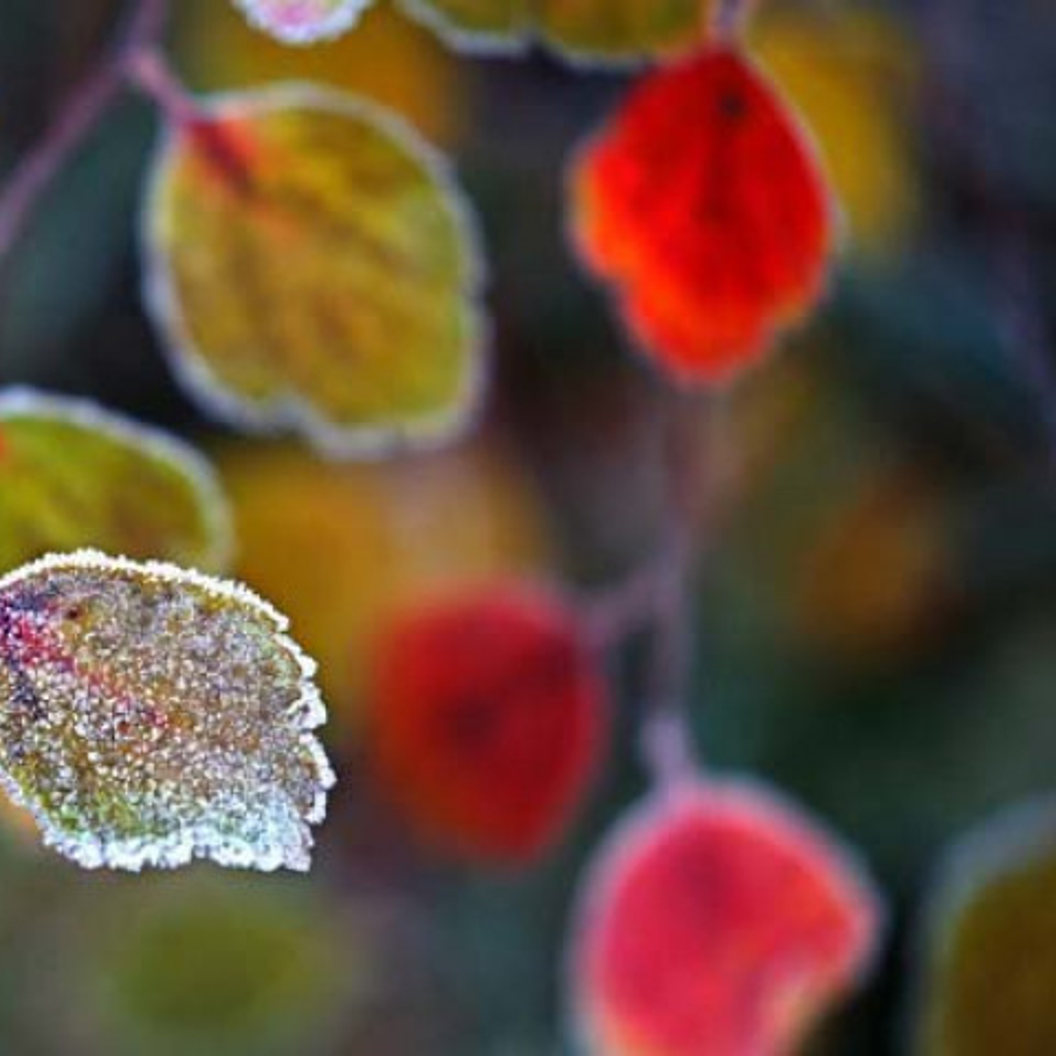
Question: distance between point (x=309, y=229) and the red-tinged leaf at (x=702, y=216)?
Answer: 3.1 centimetres.

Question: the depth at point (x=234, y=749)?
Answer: 21.2 centimetres.

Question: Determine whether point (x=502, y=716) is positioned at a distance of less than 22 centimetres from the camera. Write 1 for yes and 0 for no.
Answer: 0

